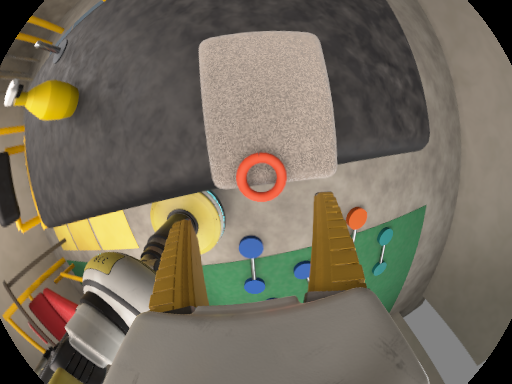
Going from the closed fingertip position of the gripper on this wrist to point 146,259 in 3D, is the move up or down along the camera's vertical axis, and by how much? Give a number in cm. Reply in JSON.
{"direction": "down", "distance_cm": 22.1}

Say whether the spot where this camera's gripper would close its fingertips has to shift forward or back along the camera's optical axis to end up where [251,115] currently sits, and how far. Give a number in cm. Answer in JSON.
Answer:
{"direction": "forward", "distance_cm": 7.3}

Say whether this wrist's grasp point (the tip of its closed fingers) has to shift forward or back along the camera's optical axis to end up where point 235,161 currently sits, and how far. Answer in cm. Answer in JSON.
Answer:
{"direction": "forward", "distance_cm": 9.1}

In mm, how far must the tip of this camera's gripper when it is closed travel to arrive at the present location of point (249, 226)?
1066

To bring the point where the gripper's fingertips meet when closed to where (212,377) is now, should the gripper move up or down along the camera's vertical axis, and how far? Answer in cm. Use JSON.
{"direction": "down", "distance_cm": 1.6}

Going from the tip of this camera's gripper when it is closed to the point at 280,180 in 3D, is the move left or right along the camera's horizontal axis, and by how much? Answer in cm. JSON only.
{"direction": "right", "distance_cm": 3.9}

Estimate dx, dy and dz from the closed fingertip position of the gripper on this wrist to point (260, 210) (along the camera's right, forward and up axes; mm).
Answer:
(34, 1011, -101)

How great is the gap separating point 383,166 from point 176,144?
4.719 feet

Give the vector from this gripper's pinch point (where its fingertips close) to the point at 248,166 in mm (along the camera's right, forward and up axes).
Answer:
(-8, 81, 63)

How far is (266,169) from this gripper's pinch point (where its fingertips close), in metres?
0.115

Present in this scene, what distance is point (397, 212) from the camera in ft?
4.045

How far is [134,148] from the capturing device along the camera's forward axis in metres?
0.286

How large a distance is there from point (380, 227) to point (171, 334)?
170.4 centimetres

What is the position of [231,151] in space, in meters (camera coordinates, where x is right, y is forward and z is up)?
(-0.037, 0.253, 0.061)

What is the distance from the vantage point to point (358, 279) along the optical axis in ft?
0.173

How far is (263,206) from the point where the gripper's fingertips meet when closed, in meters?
1.007

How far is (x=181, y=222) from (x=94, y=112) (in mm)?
402

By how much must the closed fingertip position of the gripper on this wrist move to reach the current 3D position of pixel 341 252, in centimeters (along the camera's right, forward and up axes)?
(4.3, -9.6, -0.2)

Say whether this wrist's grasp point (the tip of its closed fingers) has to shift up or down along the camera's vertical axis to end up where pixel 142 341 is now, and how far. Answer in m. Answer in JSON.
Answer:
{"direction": "down", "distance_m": 0.019}

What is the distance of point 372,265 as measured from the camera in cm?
138.1
